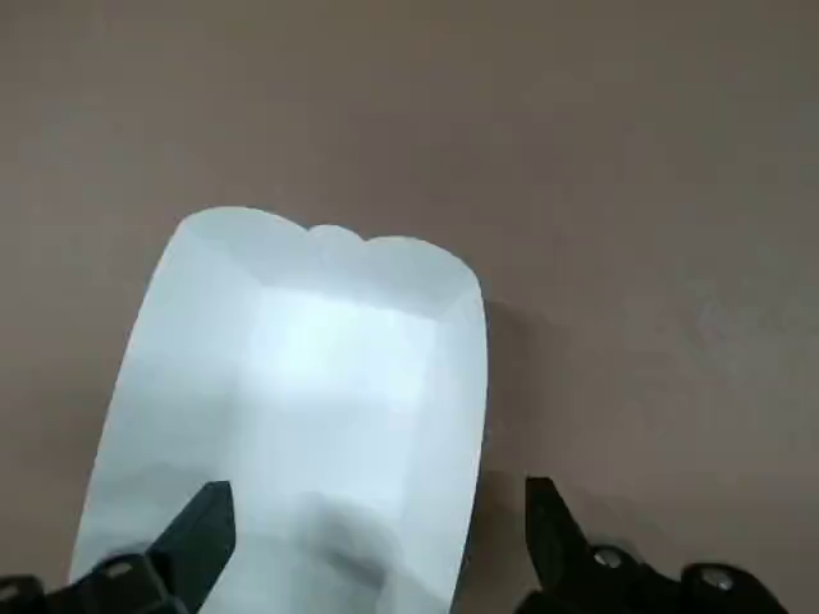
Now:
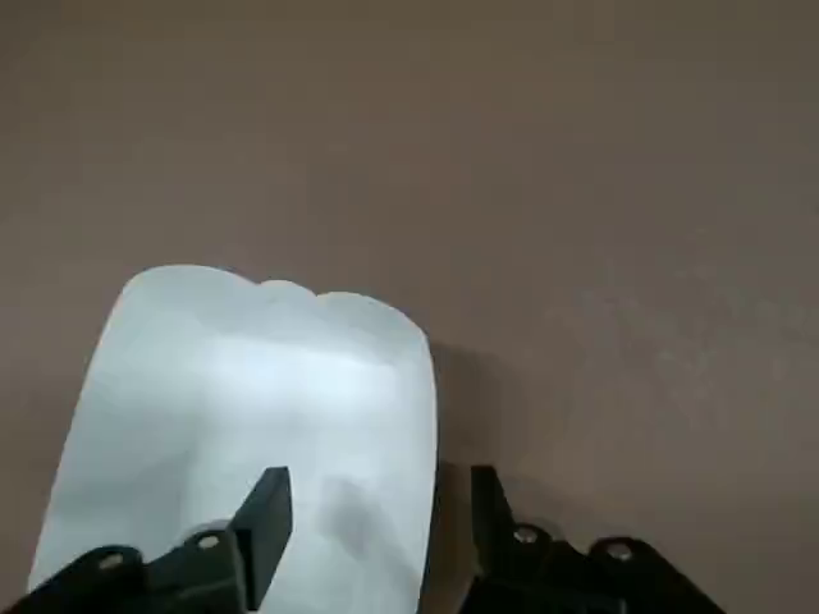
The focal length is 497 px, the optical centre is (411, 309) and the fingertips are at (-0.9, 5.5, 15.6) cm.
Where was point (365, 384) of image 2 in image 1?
[411, 347]
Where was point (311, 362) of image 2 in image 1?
[355, 319]
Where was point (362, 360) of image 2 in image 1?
[411, 315]
